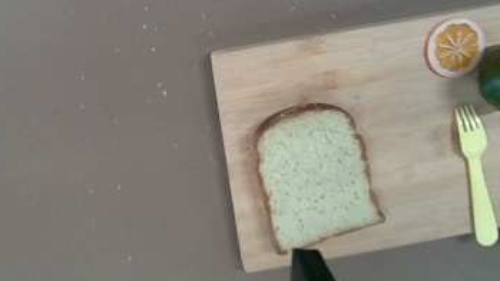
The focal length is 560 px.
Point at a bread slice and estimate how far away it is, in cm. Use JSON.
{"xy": [311, 151], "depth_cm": 53.1}
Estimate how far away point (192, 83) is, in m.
0.543
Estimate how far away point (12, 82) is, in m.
0.535
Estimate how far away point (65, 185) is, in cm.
56.0
